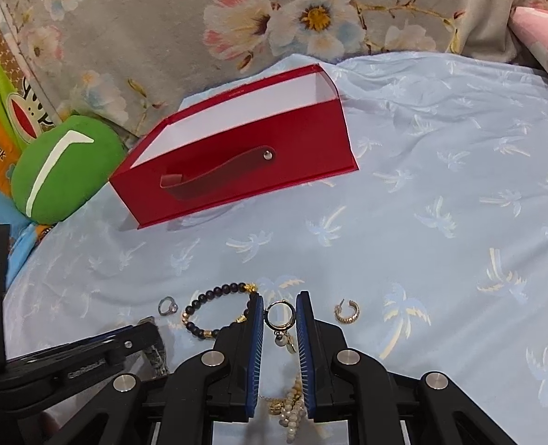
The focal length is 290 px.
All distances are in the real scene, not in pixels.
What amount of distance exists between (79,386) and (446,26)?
81.8 cm

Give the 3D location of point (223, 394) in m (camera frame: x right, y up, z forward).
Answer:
(-0.013, -0.045, 0.065)

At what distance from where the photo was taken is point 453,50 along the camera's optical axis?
0.488 meters

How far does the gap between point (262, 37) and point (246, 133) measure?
1.342 ft

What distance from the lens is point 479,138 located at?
30.1cm

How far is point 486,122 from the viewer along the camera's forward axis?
0.324 meters

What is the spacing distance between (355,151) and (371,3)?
0.419 m

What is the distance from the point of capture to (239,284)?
25.2 centimetres

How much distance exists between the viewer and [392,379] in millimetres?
68

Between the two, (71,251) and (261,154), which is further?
(71,251)

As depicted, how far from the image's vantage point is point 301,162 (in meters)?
0.334

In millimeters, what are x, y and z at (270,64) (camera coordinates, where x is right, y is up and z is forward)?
(-11, 379, 619)

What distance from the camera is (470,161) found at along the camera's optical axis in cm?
27.4

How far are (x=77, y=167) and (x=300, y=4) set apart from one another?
0.664 m

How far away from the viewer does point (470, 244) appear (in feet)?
0.653

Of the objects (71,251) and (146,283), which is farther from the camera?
(71,251)

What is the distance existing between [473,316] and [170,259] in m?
0.306

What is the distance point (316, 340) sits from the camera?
8.5cm

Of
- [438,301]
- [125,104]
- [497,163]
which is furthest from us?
[125,104]

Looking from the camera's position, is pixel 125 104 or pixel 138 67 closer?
pixel 138 67

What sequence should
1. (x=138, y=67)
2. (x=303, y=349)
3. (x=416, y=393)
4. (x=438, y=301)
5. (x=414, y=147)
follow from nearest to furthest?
(x=416, y=393), (x=303, y=349), (x=438, y=301), (x=414, y=147), (x=138, y=67)

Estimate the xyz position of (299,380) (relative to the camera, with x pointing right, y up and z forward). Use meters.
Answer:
(0.016, -0.104, 0.170)

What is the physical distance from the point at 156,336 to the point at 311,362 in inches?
6.62
